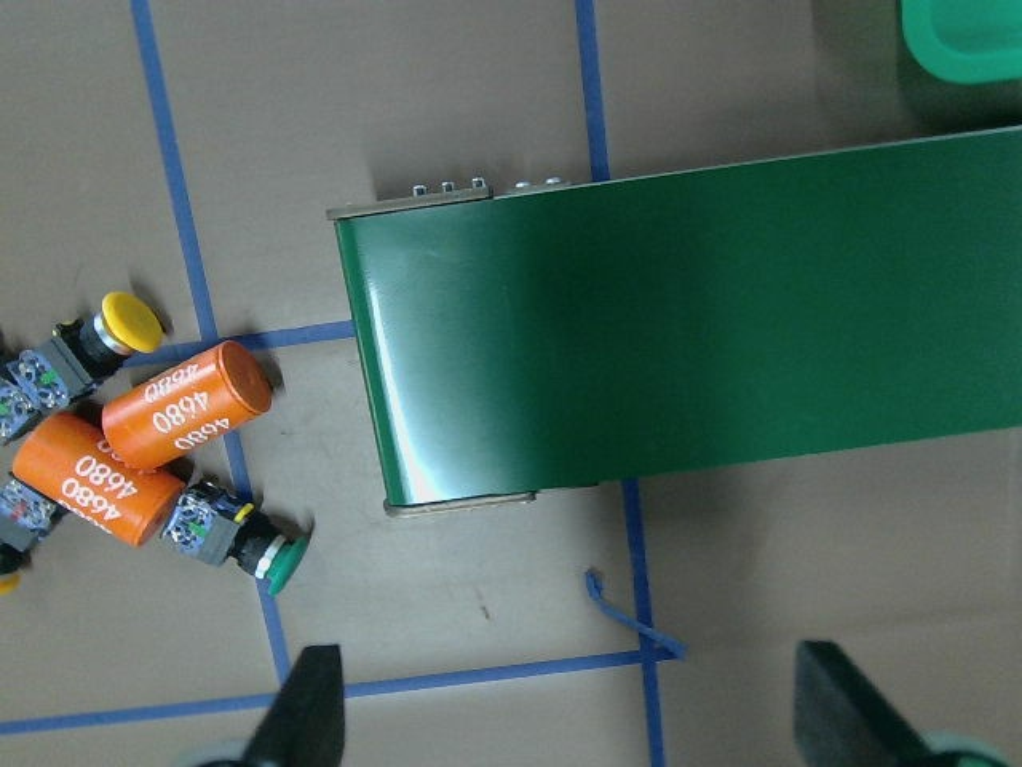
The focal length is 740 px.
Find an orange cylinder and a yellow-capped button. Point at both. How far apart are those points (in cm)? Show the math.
Orange cylinder: pixel (200, 400), depth ≈ 39.5 cm
Yellow-capped button: pixel (130, 320), depth ≈ 40.7 cm
Offset in the image plane ≈ 6.2 cm
Depth offset = 40.7 - 39.5 = 1.2 cm
Distance = √(offset in the image plane² + depth offset²) = √(6.2² + 1.2²) = 6.3 cm
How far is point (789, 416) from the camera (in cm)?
37.0
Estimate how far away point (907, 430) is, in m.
0.372
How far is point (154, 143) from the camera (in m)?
0.406
